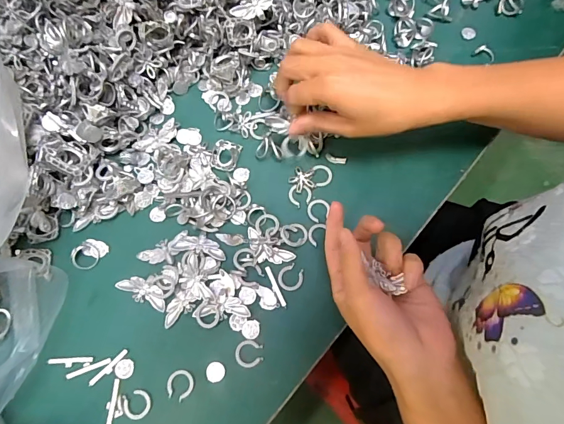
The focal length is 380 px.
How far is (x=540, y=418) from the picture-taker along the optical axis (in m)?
0.173

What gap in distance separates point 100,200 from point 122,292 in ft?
0.289

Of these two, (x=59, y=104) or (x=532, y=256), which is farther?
(x=59, y=104)

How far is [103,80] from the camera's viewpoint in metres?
0.344

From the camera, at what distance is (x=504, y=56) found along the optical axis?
410 millimetres

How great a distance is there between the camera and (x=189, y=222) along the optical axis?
0.353 m

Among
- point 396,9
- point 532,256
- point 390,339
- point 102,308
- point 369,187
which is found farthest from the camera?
point 396,9

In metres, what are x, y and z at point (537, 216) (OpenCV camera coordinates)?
(0.169, 0.003, 0.255)

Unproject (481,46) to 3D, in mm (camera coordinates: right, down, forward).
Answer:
(211, -175, 407)

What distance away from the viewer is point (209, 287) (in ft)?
1.103

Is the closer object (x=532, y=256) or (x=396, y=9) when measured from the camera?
(x=532, y=256)

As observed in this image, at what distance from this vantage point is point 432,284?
16.01 inches

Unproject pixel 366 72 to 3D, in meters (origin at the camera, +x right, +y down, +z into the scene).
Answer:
(0.064, -0.105, 0.291)

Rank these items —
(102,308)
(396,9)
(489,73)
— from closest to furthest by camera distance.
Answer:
(489,73)
(102,308)
(396,9)

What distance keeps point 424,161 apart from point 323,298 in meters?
0.163

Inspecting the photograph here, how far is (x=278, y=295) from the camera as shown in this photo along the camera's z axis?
0.333 meters

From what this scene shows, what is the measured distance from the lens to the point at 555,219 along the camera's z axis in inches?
9.25

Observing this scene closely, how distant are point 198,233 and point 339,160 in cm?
14.9

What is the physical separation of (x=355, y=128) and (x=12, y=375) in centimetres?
33.1

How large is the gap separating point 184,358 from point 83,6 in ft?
1.052

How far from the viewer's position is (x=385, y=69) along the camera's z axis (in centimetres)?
29.3

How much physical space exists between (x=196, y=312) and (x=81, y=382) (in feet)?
0.346

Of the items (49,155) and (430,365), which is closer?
(430,365)
